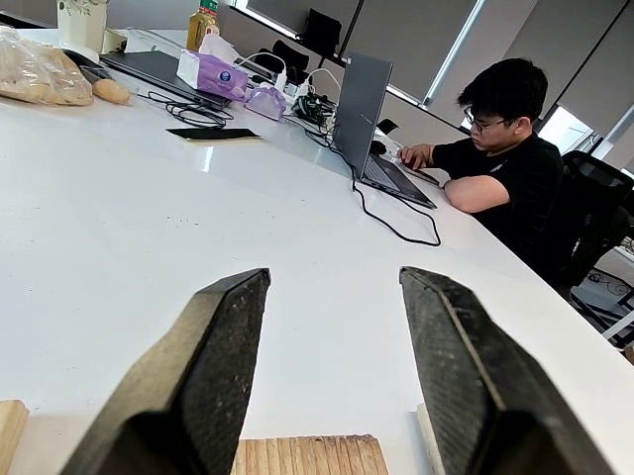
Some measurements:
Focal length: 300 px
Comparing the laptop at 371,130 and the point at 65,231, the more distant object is the laptop at 371,130.
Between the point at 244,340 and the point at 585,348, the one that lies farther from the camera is the point at 585,348.
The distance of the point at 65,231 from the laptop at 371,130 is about 57.4 cm.
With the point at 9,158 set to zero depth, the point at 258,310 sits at -17.3 cm.
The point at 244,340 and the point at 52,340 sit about 15.7 cm from each other.
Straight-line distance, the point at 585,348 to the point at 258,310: 60.3 cm.
